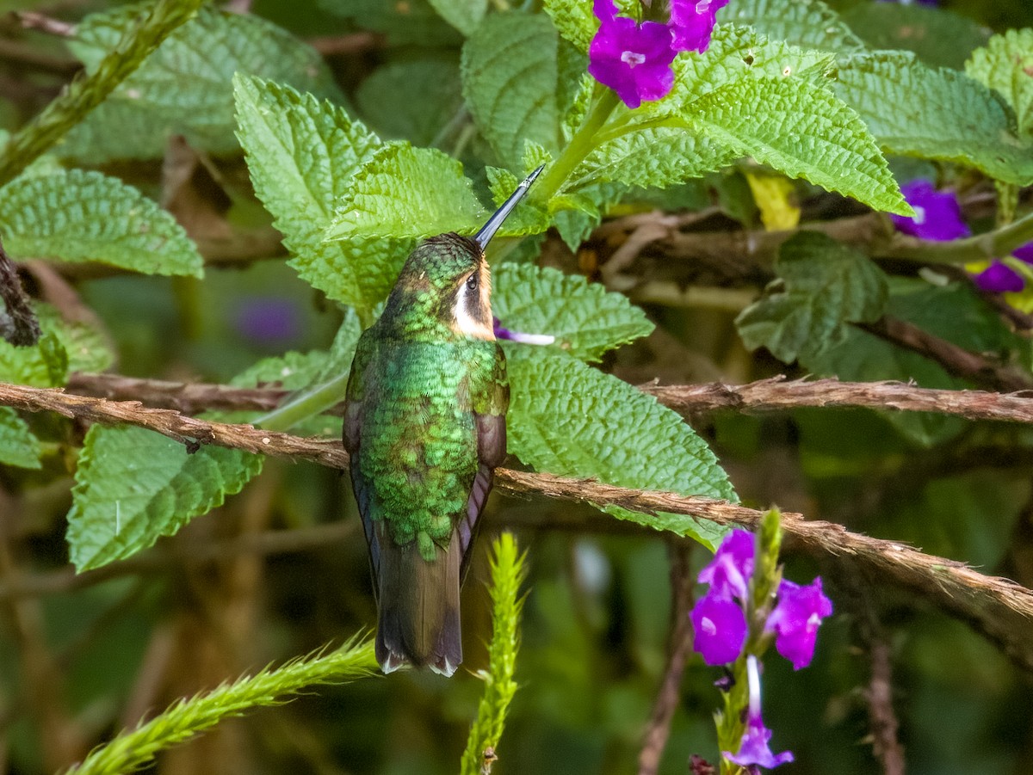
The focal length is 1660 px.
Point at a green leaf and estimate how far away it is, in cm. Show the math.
Position in the image: (311, 187)
Edges: (262, 79), (371, 309)
Apparent size = √((371 − 262)² + (309 − 79)²) = 255 px
Physical size ≈ 5.0 cm
Distance from the camera = focal length × physical size / apparent size = 1660 × 5.0 / 255 = 32.5 cm
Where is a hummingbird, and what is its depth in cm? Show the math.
Position in the image: (429, 439)
Edges: (405, 662), (446, 233)
Apparent size = √((446 − 405)² + (662 − 233)²) = 431 px
Physical size ≈ 8.6 cm
Distance from the camera = focal length × physical size / apparent size = 1660 × 8.6 / 431 = 33.1 cm
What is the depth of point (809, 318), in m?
0.388
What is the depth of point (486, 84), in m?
0.362
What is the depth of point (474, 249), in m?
0.334
